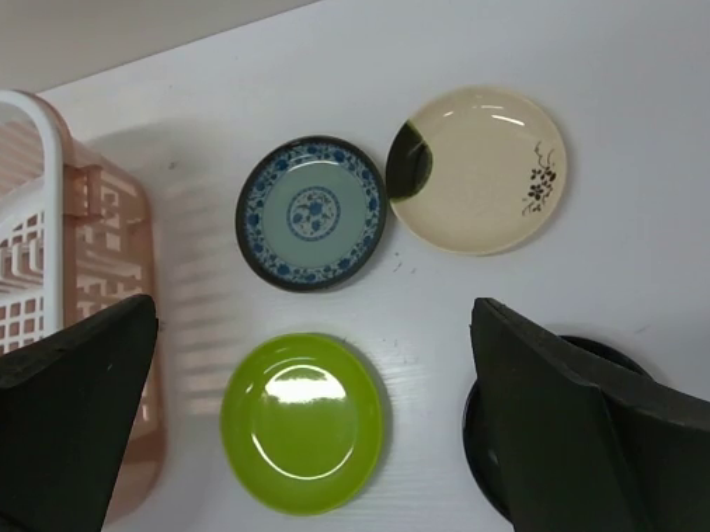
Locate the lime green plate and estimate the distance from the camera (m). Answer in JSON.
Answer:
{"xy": [303, 421], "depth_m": 0.486}

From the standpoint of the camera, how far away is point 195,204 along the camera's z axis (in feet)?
1.846

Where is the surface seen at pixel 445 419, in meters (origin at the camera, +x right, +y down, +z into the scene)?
(0.073, 0.124, 0.458)

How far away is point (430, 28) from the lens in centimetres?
52.0

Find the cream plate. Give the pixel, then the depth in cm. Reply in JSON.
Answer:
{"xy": [480, 171], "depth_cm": 48.3}

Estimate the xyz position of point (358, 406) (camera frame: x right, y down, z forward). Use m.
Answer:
(0.003, 0.118, 0.472)

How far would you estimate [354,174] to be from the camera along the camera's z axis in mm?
511

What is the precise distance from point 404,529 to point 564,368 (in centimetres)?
40.7

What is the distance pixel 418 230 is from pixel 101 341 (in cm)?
38.8

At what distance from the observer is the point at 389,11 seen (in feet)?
1.755

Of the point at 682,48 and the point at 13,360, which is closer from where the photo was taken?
the point at 13,360

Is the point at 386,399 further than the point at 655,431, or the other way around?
the point at 386,399

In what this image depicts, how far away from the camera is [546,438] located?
3.89 inches

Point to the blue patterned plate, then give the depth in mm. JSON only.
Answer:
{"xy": [312, 214], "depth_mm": 521}

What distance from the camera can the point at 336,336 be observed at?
49.6cm

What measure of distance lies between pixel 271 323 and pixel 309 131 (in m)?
0.191

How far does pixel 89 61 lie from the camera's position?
0.611 meters

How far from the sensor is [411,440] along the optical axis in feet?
1.518

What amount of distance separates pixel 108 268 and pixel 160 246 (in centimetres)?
10.2

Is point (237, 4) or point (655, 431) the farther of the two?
point (237, 4)
